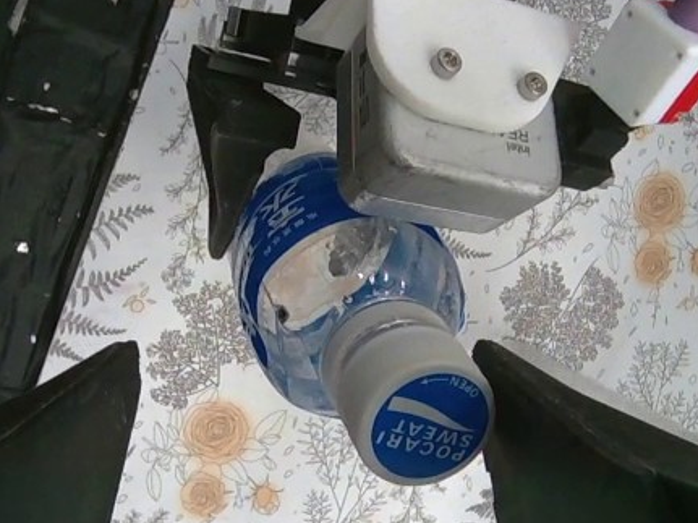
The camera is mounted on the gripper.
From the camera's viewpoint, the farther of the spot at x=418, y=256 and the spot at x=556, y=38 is the spot at x=418, y=256.
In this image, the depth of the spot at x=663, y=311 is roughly 45.0 cm.
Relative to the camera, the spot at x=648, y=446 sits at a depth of 8.9 cm.
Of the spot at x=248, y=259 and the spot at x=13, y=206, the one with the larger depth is the spot at x=13, y=206.
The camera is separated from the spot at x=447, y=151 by 12.3 cm.
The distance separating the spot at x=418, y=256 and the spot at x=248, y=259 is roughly 4.6 cm.
